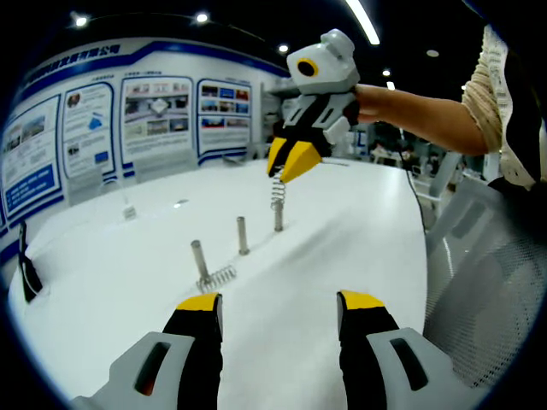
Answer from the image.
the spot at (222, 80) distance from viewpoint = 2.0 m
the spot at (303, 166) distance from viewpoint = 0.2 m
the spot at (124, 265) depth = 0.2 m
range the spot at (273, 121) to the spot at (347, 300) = 3.3 m
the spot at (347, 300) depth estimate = 0.1 m
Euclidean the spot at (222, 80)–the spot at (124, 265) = 2.7 m
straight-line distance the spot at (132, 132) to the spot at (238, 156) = 1.6 m
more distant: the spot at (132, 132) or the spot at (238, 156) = the spot at (238, 156)
